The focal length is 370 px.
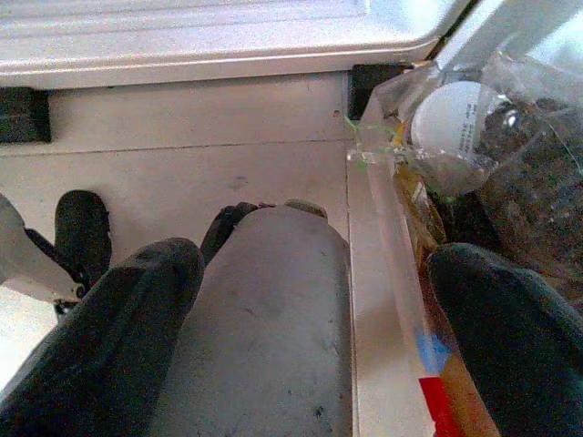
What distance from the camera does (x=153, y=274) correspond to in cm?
7.6

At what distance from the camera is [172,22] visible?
0.400m

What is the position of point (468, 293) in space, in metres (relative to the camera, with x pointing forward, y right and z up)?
(0.085, 0.041, -0.018)

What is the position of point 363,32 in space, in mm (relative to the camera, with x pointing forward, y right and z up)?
(391, 76, 194)

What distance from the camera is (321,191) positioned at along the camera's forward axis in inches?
20.31

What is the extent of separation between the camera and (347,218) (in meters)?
0.513

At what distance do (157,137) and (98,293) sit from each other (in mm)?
492

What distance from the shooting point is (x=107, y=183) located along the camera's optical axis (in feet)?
1.721

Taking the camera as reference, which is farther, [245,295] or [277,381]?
[245,295]

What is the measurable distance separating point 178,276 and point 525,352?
74 millimetres

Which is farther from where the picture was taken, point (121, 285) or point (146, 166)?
point (146, 166)

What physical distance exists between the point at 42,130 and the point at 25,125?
1.9cm

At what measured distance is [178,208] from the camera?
521 mm

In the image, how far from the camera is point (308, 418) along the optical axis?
0.093 meters

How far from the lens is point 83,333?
0.061 metres

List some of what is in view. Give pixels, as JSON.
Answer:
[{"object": "door shelf", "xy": [387, 300]}]

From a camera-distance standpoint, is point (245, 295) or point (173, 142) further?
point (173, 142)

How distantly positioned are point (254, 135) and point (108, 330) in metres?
0.472
